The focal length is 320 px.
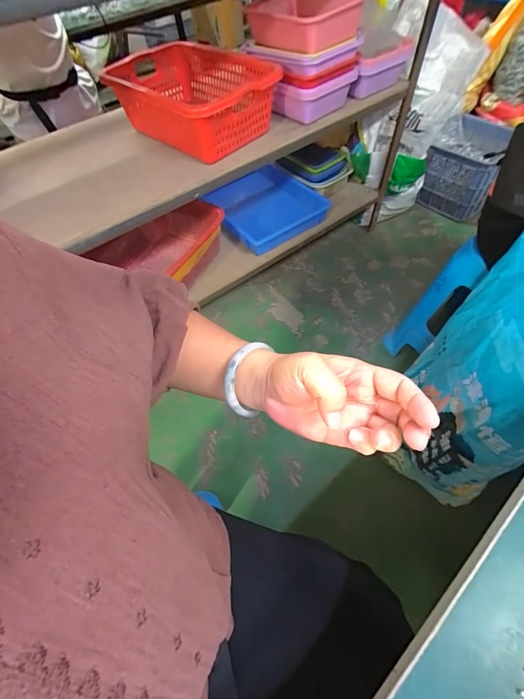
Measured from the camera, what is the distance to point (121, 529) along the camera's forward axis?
166 mm

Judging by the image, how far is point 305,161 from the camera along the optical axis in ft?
4.35

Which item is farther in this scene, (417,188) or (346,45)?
(417,188)

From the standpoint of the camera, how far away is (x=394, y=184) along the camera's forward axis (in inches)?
50.97

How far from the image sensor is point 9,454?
13.6 centimetres

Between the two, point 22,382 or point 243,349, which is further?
point 243,349

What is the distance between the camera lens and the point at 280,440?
1013 mm

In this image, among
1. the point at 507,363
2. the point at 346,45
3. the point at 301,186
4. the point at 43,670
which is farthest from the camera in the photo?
the point at 301,186

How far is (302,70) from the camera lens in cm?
78.4

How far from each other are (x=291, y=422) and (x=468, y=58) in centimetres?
136.0

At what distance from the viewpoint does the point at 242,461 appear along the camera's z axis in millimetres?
1000

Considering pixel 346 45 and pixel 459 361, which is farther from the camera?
pixel 346 45

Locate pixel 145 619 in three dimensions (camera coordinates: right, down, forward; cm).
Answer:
(-5.8, 13.4, 16.2)

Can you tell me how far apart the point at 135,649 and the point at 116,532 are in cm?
5.2

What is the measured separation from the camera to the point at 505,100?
174.6 cm

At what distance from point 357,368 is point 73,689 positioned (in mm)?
225

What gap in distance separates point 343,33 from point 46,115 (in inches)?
38.65

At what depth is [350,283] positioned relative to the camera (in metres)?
1.35

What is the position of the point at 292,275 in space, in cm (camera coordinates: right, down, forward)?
(13.7, -33.1, 140.7)

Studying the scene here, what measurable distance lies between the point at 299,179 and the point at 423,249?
2.059 feet

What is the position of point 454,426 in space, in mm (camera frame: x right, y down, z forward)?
(361, 143, 591)

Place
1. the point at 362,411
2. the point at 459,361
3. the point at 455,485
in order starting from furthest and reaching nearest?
the point at 455,485
the point at 459,361
the point at 362,411

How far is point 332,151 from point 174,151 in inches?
27.96
